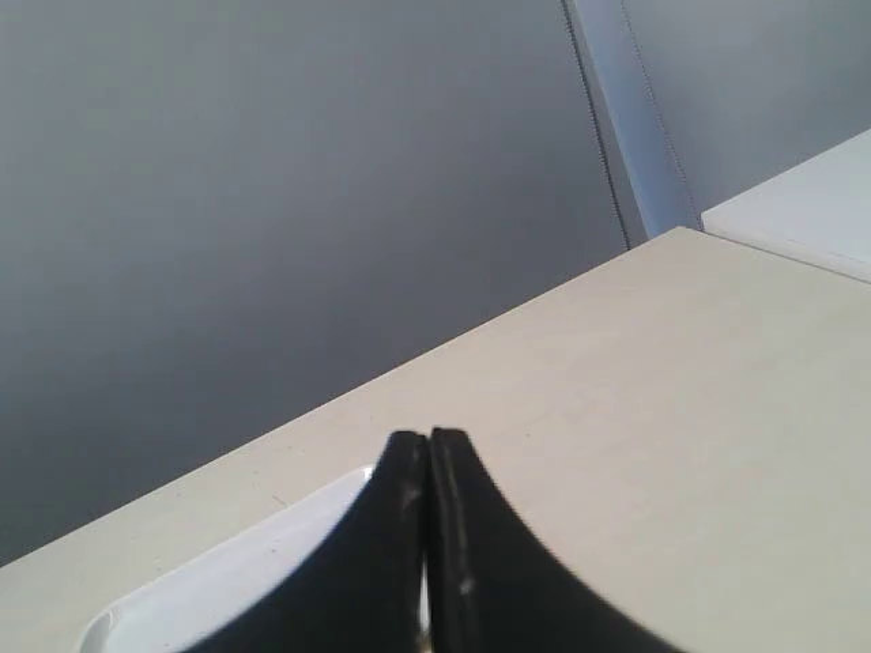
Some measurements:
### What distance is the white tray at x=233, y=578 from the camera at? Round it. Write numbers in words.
Fifty centimetres

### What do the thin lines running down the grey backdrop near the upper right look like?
Finely dotted or beaded lines

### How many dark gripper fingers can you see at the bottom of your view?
Two

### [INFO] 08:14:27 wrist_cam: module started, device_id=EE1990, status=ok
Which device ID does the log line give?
EE1990

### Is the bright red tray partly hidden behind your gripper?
It's partly hidden, but it's white, not red

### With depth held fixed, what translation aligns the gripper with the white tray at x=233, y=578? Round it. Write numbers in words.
Left fourteen centimetres and down thirty centimetres

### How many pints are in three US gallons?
24 pints

